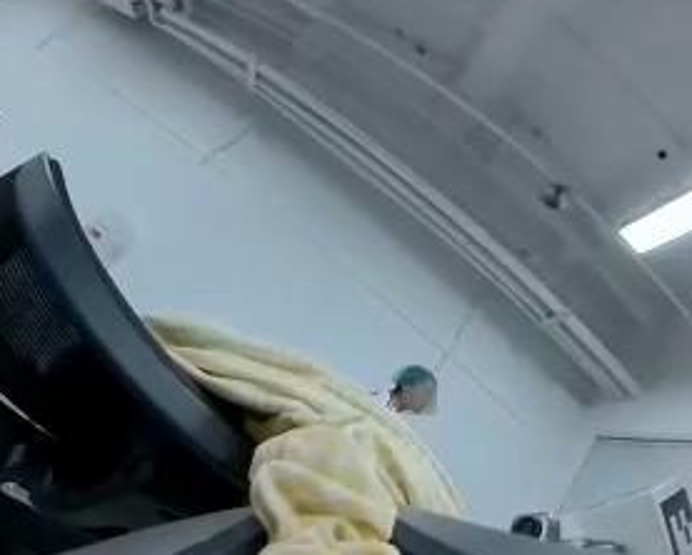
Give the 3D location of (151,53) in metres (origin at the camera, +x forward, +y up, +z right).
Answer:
(3.041, 2.156, -1.768)

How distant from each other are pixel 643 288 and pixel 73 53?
5.464 meters

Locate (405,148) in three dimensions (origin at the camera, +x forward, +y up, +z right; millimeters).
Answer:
(2964, 1030, 482)

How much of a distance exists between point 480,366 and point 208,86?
3.252 meters

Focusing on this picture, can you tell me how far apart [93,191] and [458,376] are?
123.51 inches

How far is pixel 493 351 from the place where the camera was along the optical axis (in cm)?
282.2

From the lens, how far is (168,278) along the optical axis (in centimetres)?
247.3

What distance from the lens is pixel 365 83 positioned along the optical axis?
3.073 meters

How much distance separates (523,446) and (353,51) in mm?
3403

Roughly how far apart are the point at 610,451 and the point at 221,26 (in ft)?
15.293

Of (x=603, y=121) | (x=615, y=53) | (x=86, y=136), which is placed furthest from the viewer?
(x=86, y=136)

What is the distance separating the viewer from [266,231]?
2730mm

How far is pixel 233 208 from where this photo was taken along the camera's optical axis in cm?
273.3

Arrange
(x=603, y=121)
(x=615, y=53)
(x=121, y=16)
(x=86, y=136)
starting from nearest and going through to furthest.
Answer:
(x=615, y=53) → (x=603, y=121) → (x=86, y=136) → (x=121, y=16)

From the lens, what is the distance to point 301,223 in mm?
2808

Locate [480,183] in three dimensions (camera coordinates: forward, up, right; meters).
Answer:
(2.985, 0.768, 1.092)

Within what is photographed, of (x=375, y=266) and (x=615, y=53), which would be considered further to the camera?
(x=375, y=266)

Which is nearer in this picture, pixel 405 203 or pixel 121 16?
pixel 405 203

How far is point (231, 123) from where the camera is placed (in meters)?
2.962

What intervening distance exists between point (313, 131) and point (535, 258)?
1.964 m

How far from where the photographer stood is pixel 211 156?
283.3 centimetres

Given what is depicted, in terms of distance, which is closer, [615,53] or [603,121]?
[615,53]

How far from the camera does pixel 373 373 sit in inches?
101.30
